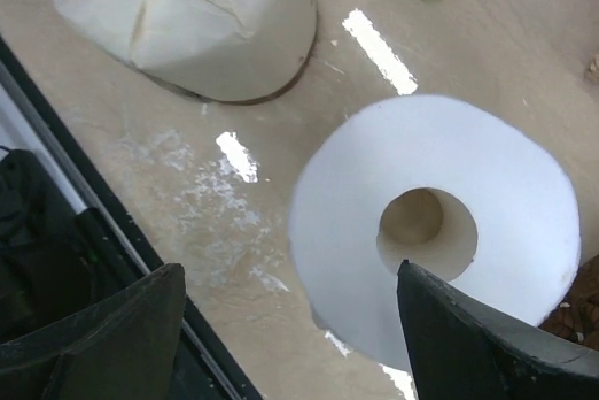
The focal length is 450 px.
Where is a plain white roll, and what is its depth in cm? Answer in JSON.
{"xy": [505, 246], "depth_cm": 16.6}
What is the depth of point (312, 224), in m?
0.179
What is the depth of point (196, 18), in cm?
18.9
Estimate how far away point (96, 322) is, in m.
0.094
